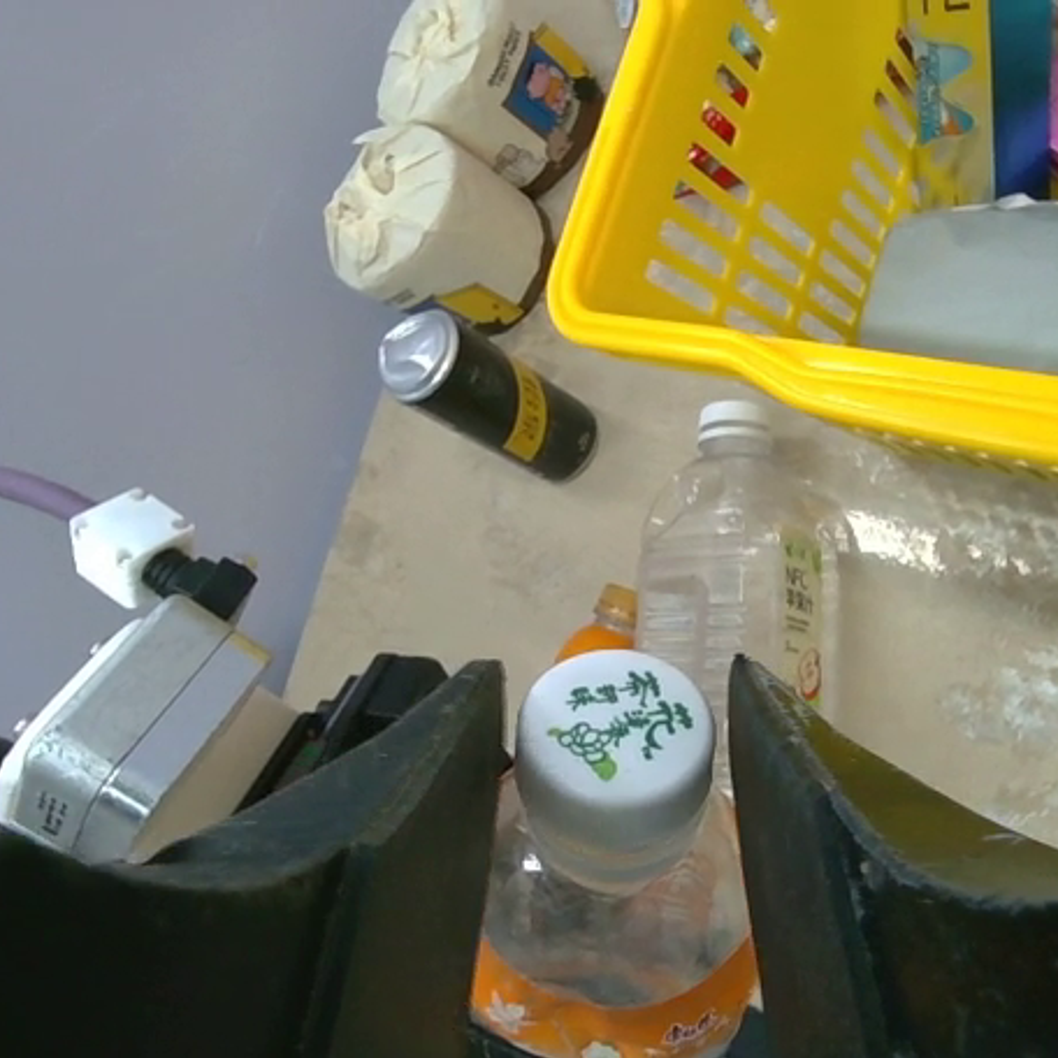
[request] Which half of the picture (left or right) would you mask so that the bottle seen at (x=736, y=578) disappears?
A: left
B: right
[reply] B
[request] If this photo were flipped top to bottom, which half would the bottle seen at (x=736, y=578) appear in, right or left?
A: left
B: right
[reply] B
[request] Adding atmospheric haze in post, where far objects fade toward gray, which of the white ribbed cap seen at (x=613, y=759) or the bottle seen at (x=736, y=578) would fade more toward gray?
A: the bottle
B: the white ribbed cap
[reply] A
